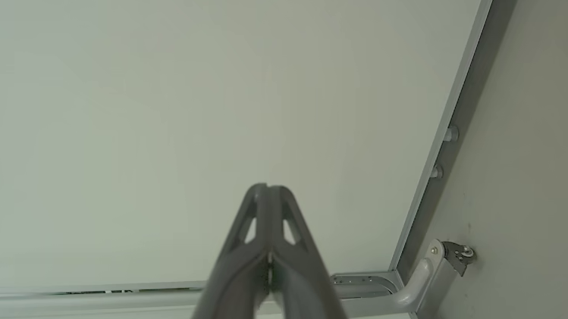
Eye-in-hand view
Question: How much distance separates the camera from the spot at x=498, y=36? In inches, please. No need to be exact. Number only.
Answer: 27

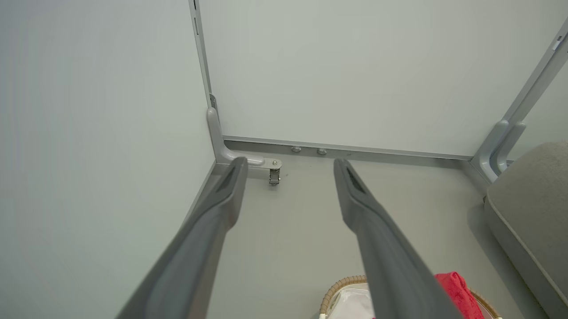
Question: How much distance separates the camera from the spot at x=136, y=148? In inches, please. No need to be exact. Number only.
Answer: 12

